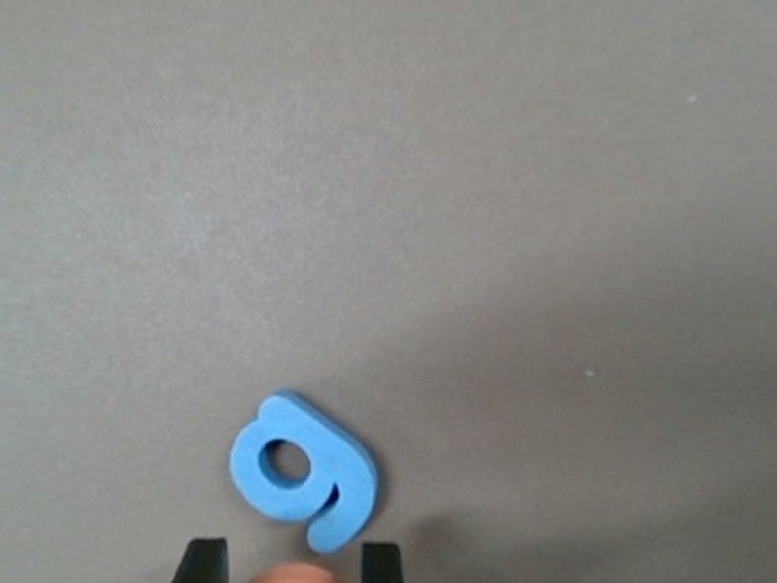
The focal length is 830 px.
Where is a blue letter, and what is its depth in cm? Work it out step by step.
Location: (300, 472)
Opposite edges: (245, 427), (370, 521)
Size in the image = √((370 − 245)² + (521 − 427)²) = 156 px
True size ≈ 3.4 cm
Distance from the camera = focal length × true size ÷ size in the image = 830 × 3.4 ÷ 156 = 18.1 cm
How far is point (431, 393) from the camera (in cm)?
18.3
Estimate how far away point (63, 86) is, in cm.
19.4
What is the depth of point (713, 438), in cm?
17.6
